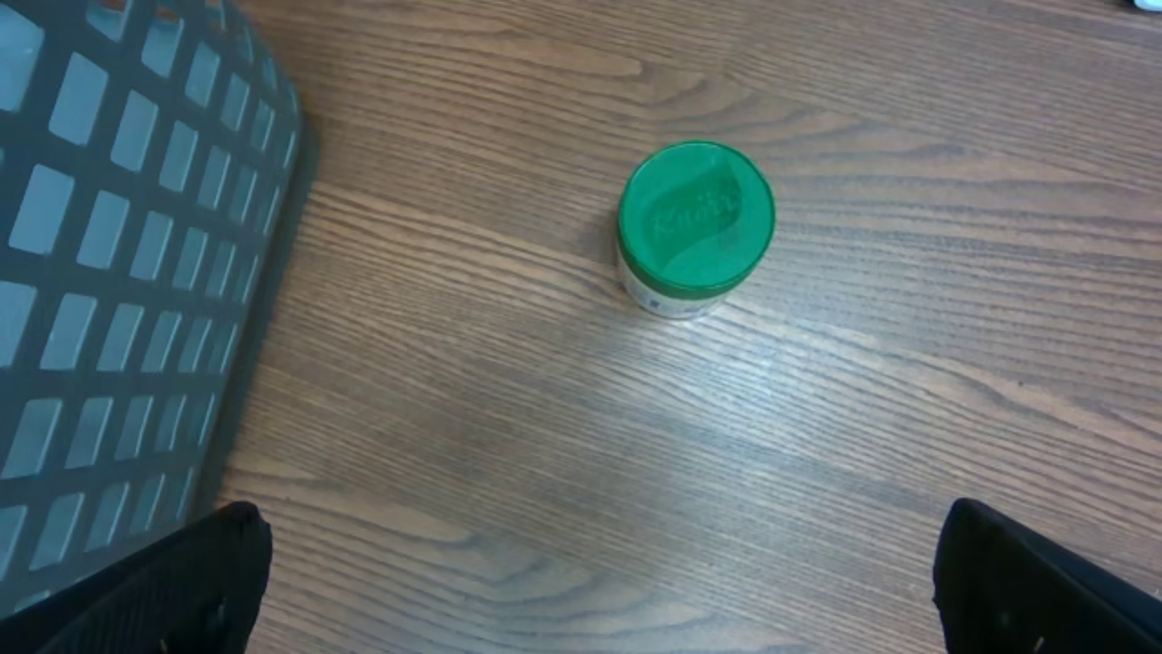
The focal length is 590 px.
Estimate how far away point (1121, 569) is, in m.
0.29
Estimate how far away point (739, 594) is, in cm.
30.5
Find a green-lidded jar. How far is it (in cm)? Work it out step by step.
Position in the image: (696, 218)
Opposite edges: (618, 229), (774, 229)
Span in the image = 774 - 618 = 156 px
Physical span ~ 6.4 cm
Distance = focal length * physical span / span in the image = 590 * 6.4 / 156 = 24.2 cm
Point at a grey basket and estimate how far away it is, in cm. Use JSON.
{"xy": [151, 120], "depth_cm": 20.9}
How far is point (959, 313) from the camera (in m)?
0.32
